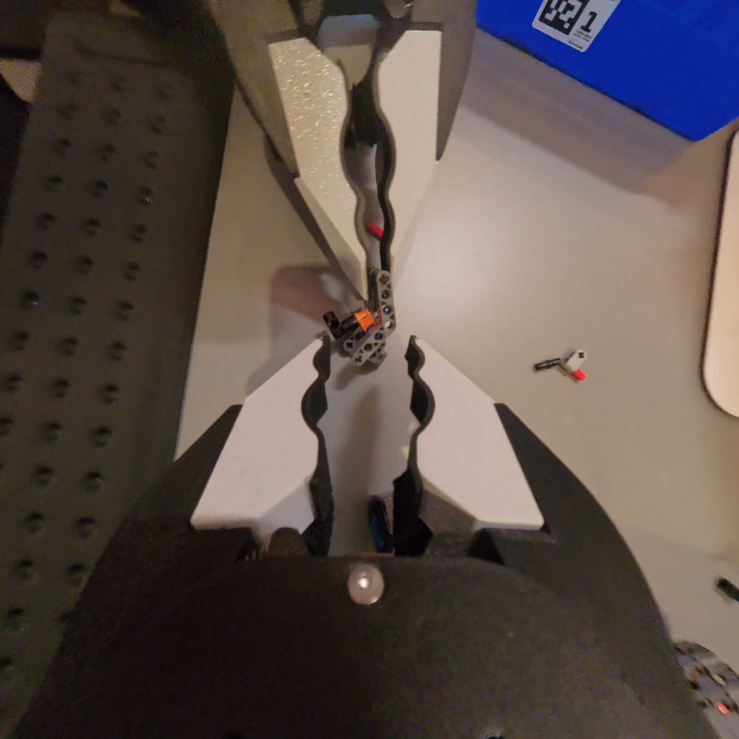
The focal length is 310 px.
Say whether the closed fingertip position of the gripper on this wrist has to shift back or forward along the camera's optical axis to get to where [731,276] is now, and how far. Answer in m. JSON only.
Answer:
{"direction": "forward", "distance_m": 0.068}

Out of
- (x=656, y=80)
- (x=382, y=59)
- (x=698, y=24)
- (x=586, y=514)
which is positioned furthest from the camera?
(x=656, y=80)

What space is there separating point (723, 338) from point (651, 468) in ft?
0.347

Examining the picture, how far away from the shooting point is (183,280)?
0.578 feet

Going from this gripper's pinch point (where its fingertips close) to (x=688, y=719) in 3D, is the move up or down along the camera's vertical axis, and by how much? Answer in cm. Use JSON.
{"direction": "down", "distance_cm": 6.0}

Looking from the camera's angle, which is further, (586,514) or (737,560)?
(737,560)

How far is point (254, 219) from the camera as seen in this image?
0.196 meters

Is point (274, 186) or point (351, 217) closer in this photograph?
point (351, 217)

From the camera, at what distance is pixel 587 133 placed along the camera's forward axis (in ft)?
0.734

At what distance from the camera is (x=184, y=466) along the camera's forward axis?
0.073 metres

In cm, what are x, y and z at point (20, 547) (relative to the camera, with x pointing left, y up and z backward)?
(16.8, -8.6, -14.9)

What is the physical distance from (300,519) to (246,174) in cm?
21.3

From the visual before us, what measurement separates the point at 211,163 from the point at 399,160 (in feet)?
0.415

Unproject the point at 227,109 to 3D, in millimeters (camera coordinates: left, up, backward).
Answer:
(90, 166, -197)

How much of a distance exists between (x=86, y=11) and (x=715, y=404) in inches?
18.26

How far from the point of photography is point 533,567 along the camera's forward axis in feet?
0.181

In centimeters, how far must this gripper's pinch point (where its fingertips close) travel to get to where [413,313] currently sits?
6.0

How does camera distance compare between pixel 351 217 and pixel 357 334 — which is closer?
pixel 351 217

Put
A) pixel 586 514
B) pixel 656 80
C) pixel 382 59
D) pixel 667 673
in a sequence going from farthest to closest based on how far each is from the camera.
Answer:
pixel 656 80, pixel 382 59, pixel 586 514, pixel 667 673

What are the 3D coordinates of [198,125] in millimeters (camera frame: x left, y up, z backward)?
(101, 144, -183)

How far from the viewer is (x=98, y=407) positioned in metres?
0.159

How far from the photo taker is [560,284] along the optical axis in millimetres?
212

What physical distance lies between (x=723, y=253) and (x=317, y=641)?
1.106ft

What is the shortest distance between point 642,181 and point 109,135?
1.136ft

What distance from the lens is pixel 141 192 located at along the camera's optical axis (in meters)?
0.171

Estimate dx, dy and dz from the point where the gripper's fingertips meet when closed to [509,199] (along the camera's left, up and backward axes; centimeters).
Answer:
(-9.6, 10.2, -6.1)

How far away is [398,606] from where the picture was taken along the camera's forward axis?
0.154ft
